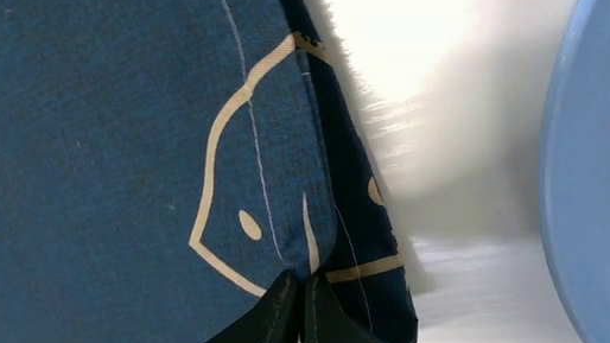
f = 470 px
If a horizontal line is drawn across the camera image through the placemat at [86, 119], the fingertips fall below it.
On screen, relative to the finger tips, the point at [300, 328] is lower.
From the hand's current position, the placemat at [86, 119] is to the left.
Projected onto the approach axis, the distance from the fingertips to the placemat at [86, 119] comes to 0.055 metres.
